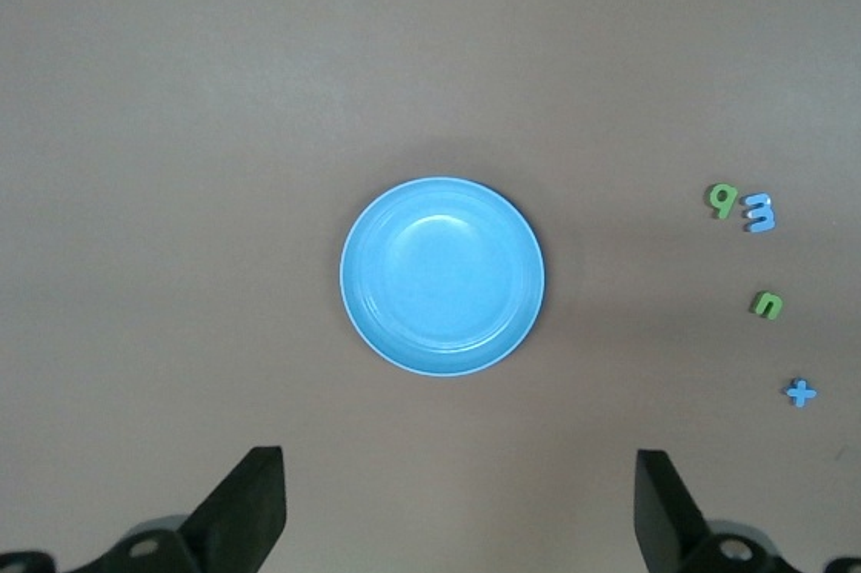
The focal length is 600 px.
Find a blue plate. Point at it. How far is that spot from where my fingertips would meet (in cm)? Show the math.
Where the fingertips would meet: at (459, 483), depth ≈ 16.4 cm
Blue plate: at (442, 260), depth ≈ 59.8 cm
Forward = object depth - fingertip depth = 59.8 - 16.4 = 43.4 cm
Right of the fingertips ≈ -4.5 cm
Down from the fingertips ≈ -6.0 cm
Distance = √(forward² + right² + down²) = √(43.4² + (-4.5)² + (-6.0)²) = 44.0 cm
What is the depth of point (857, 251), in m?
0.597
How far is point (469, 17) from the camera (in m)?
0.561
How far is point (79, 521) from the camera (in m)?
0.657
